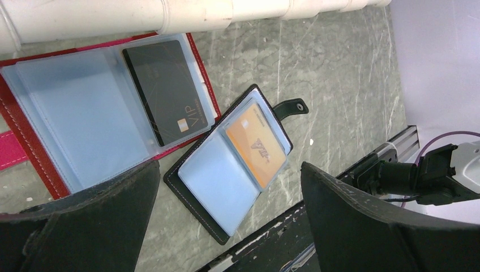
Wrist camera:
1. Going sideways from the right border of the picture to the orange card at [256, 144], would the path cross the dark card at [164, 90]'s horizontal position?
no
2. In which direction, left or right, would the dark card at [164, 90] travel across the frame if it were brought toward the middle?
right
